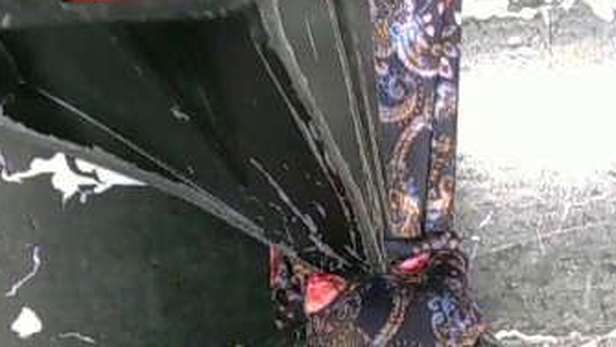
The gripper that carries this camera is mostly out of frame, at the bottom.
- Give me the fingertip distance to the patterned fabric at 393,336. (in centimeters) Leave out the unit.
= 1.4
